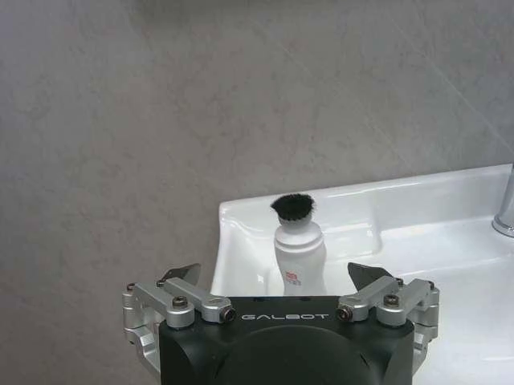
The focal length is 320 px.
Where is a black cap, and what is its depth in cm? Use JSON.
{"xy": [293, 206], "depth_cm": 24.2}
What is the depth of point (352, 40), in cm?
38.4
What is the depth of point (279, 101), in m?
0.410
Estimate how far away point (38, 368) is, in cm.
59.9
